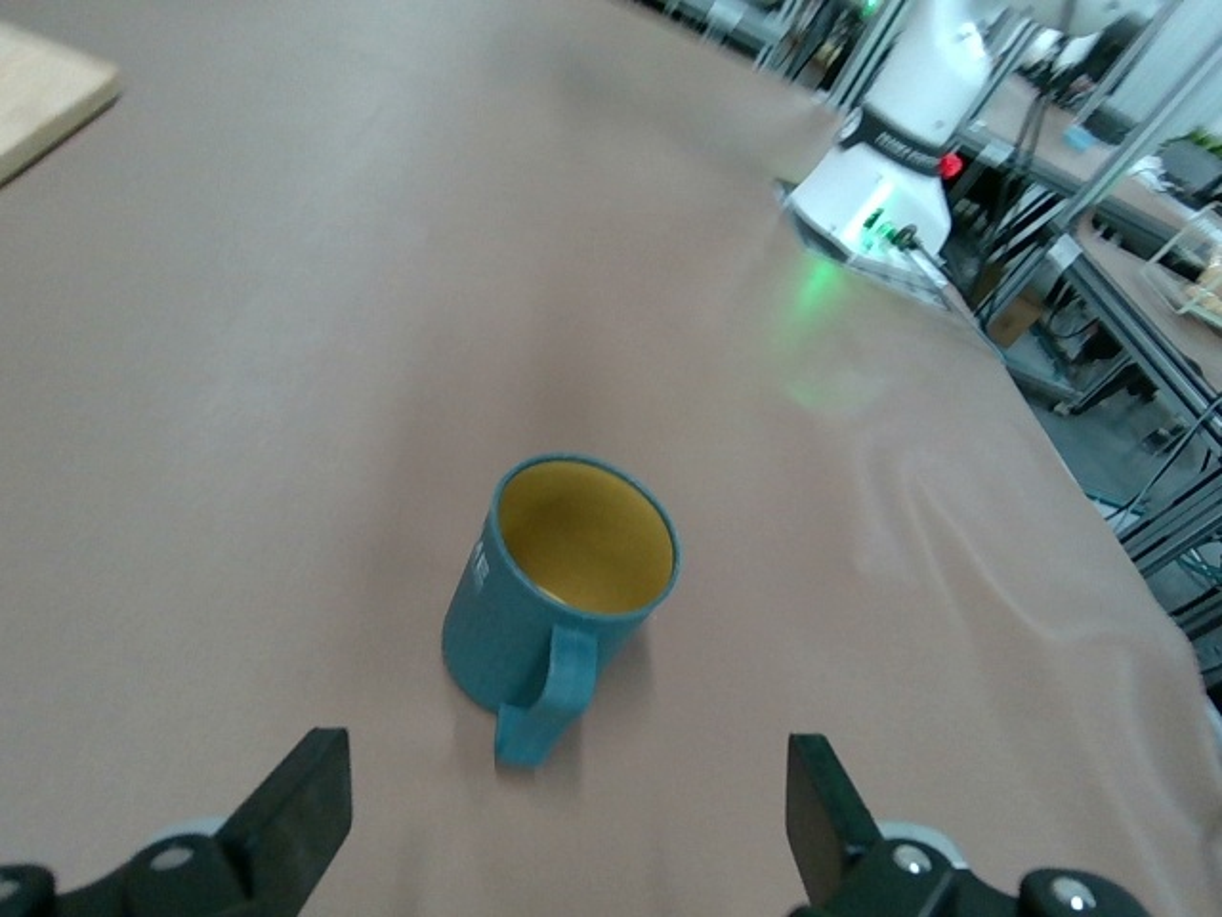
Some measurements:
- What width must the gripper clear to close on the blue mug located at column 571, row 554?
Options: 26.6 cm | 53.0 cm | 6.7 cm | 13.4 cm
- 6.7 cm
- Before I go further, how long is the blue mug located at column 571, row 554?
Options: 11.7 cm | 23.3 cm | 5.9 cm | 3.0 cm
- 11.7 cm
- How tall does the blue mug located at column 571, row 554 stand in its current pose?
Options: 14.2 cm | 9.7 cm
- 9.7 cm
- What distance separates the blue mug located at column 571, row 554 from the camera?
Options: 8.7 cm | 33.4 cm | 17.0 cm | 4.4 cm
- 33.4 cm
